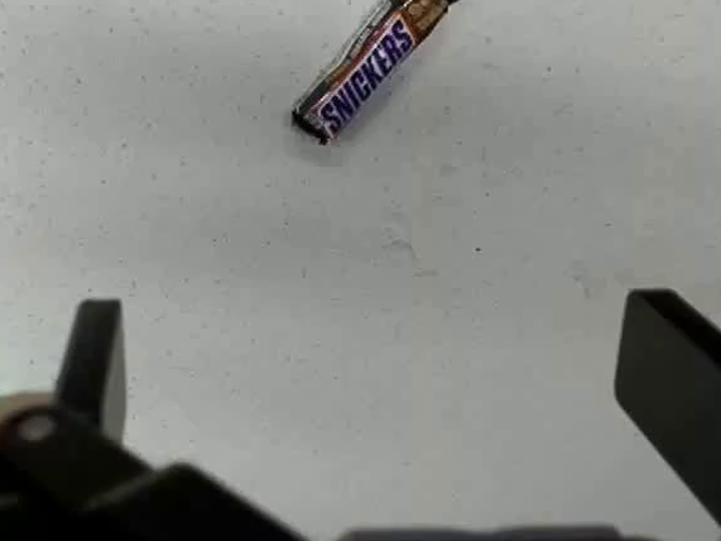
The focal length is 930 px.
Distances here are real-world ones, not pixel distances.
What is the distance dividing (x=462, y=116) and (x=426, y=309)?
5.58 inches

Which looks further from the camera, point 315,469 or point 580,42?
point 315,469

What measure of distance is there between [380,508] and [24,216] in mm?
367

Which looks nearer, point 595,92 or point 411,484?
point 595,92

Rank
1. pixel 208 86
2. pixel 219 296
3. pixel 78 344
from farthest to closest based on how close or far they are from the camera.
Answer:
pixel 219 296
pixel 208 86
pixel 78 344

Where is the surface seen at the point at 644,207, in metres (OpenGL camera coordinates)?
(0.187, 0.043, -0.667)

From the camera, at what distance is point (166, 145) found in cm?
56.8

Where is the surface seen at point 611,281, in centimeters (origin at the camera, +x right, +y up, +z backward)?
(17.2, -0.7, -69.2)

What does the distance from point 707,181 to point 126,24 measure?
15.70 inches

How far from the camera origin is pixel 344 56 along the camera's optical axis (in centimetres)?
56.1

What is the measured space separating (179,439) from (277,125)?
253mm

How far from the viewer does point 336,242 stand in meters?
0.628

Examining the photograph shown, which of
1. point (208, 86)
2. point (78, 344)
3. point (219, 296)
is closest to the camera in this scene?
point (78, 344)

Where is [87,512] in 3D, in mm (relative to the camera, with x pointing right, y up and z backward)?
(-28, -25, -93)

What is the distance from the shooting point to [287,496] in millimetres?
728

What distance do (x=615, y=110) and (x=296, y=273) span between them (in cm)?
22.9

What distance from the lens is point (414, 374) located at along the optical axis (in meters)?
0.696

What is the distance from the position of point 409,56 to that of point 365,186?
88 millimetres

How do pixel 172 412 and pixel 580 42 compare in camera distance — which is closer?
pixel 580 42

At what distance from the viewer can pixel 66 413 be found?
4.55 inches

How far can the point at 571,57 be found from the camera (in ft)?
1.974

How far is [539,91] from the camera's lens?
0.607 m

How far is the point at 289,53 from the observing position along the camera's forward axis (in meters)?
0.557
